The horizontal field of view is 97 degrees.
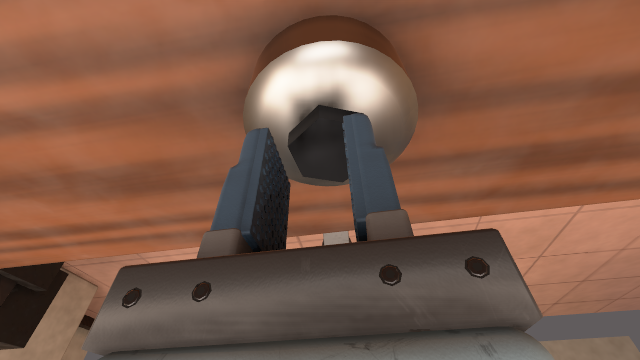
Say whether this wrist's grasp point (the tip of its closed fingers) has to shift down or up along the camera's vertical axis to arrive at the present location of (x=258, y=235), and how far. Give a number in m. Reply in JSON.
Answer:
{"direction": "down", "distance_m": 0.029}

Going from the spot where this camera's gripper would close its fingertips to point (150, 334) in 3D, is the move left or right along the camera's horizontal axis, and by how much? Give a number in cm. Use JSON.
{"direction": "left", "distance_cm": 3.4}

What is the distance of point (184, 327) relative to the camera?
0.06 metres

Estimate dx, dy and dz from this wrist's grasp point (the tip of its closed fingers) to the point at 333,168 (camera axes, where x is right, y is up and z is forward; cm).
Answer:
(1.0, -0.6, 2.4)

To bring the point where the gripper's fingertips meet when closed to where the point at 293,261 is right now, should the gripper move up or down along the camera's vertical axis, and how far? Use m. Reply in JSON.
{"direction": "down", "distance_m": 0.031}

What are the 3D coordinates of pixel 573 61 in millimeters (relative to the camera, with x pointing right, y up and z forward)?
(155, 72, 173)

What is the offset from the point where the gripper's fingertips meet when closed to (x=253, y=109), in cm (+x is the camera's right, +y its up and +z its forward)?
(-3.2, 2.5, 1.8)

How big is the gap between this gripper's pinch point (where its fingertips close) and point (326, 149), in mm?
16

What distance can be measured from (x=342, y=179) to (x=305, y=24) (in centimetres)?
8.5

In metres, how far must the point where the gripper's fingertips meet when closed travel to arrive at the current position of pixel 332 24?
0.07

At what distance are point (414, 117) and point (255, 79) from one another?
88mm

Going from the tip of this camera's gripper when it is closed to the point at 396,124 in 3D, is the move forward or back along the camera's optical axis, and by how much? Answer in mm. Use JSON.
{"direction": "forward", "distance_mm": 22}

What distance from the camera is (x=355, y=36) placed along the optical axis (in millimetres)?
135

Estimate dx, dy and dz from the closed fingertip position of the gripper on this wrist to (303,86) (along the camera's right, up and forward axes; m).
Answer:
(-0.005, 0.033, 0.004)

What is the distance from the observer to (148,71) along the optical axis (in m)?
0.17

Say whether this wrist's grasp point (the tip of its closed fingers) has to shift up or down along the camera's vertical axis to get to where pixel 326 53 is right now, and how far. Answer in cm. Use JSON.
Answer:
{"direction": "up", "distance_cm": 4.6}

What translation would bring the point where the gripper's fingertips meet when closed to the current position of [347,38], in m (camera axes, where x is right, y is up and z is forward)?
(0.016, 0.054, 0.001)

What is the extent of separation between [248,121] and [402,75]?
3.31 inches

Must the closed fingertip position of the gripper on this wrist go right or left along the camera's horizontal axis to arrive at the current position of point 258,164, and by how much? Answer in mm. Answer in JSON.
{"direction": "left", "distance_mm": 20}

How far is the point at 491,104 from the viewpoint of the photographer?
0.19 meters
